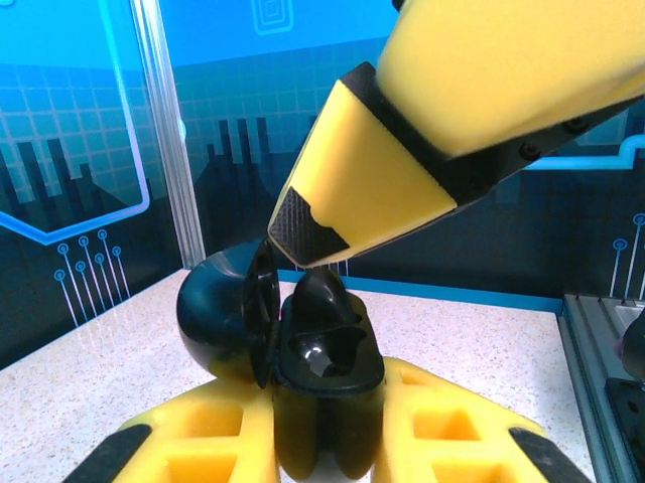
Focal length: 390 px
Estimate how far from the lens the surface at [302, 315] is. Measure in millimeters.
86 mm

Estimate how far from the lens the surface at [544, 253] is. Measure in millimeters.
609 mm

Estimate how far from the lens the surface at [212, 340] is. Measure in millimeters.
63 mm

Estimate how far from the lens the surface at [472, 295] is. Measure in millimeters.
658 mm

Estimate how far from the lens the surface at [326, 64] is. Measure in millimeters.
648 mm

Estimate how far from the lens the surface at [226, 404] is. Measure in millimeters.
68 mm

